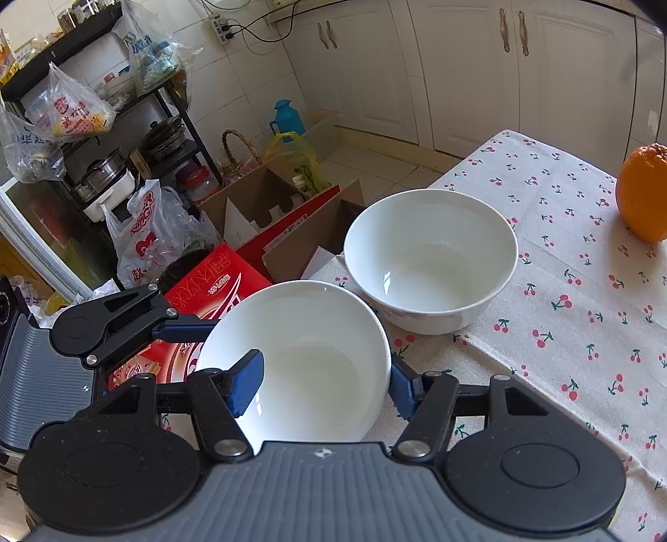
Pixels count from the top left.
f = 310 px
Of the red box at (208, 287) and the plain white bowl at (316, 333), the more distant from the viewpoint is the red box.
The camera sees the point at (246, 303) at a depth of 17.7 centimetres.
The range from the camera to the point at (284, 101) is 135.0 centimetres.
